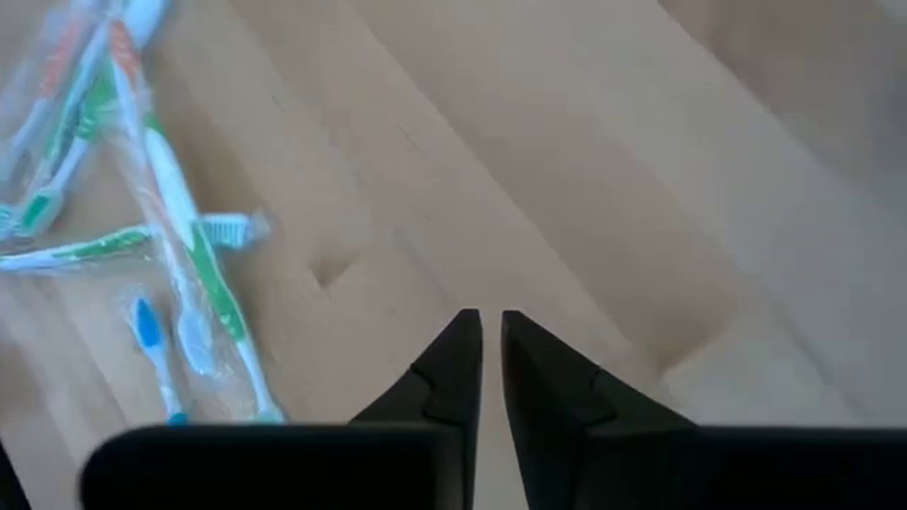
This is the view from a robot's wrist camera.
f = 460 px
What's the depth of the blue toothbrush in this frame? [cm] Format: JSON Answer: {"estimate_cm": 22.9}
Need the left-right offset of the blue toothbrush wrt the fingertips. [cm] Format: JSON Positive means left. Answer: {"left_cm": 16.3}
